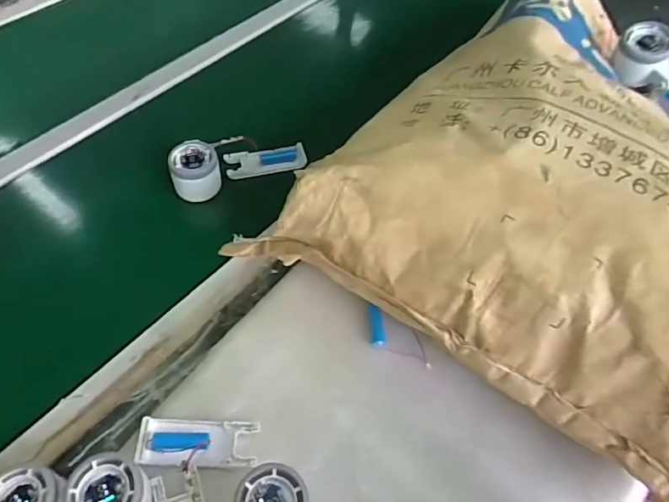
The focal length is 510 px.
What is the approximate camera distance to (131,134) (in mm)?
776

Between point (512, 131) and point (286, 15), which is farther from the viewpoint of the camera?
point (286, 15)

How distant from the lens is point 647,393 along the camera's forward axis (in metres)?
0.37

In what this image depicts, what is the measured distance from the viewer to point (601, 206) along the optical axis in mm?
382

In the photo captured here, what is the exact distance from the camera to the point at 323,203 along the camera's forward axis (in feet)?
1.45

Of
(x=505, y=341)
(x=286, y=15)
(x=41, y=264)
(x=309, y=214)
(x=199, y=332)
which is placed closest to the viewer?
(x=505, y=341)

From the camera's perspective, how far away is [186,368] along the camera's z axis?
49.6 centimetres

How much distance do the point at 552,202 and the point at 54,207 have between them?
695mm

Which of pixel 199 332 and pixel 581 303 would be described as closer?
pixel 581 303

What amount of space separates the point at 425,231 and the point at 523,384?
0.471 feet

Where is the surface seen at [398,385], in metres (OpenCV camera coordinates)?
(0.063, 0.134, 0.517)

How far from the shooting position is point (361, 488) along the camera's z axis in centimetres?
45.8

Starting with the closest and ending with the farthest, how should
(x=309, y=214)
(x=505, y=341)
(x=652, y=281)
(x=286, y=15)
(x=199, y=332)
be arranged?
(x=652, y=281) < (x=505, y=341) < (x=309, y=214) < (x=199, y=332) < (x=286, y=15)

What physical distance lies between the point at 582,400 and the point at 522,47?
32.5 cm

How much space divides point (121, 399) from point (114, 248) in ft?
1.25

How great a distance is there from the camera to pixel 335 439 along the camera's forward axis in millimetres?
476

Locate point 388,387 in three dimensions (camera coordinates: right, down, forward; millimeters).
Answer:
(54, 137, 515)

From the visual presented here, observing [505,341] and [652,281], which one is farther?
[505,341]

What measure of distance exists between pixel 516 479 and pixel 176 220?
23.39 inches

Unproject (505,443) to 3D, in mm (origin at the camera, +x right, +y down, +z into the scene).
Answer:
(154, 174, 471)

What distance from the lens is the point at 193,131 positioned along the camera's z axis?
81.6 cm

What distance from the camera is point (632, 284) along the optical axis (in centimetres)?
36.7

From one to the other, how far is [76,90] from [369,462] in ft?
3.20
